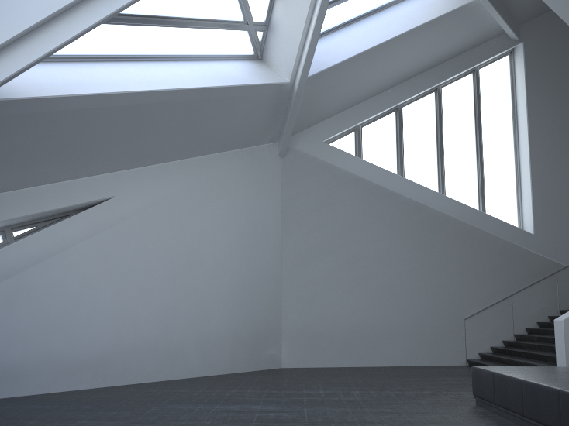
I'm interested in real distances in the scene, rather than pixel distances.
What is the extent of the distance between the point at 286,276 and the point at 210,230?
3.24 meters

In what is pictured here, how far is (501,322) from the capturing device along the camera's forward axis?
1960cm

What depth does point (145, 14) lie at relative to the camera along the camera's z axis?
12.9 m

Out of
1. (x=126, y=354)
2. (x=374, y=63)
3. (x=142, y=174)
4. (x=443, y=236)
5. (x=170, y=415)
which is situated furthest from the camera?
(x=443, y=236)

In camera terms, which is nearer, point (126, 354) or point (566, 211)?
point (126, 354)

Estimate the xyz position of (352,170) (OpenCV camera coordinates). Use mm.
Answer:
(1866, -1165, 19093)

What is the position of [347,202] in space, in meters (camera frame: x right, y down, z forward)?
(1.72, -0.29, 18.90)

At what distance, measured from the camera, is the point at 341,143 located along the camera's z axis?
64.9 ft

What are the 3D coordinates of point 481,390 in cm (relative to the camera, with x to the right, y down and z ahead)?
(284, 256, 1000)

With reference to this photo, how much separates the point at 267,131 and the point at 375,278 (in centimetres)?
498

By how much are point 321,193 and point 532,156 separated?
6.68m

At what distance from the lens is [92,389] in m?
12.2

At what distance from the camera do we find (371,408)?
32.5ft

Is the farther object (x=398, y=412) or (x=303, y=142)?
(x=303, y=142)

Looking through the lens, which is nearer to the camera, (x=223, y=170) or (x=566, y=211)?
(x=223, y=170)

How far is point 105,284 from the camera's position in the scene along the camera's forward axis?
12899 millimetres

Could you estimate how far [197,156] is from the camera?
15749mm

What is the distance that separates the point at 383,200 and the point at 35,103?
35.6 feet

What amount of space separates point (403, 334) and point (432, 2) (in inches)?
354

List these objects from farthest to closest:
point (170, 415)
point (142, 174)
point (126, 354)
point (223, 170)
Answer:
point (223, 170) → point (142, 174) → point (126, 354) → point (170, 415)

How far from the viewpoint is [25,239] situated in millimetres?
11597

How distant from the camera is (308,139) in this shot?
18.9 metres

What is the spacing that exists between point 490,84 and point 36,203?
48.3 ft
